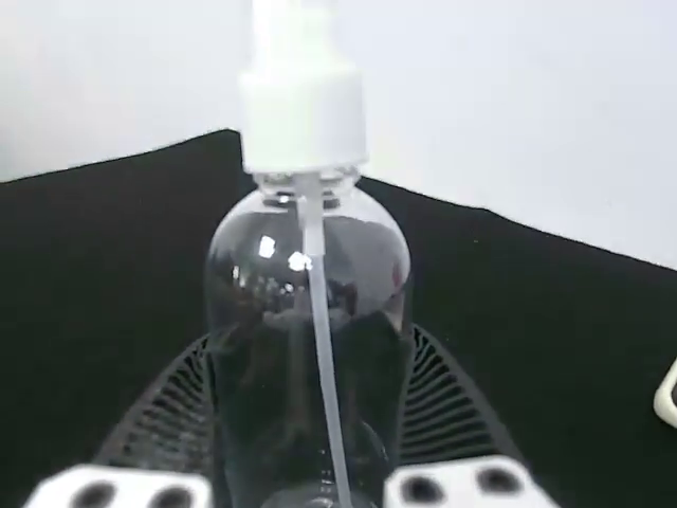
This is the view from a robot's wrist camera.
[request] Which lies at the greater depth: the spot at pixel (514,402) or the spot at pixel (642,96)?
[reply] spot at pixel (642,96)
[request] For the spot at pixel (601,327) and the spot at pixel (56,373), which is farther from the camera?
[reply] spot at pixel (601,327)
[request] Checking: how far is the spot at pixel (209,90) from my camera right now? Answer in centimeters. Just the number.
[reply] 54.8
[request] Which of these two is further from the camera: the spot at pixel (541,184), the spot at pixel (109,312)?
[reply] spot at pixel (541,184)
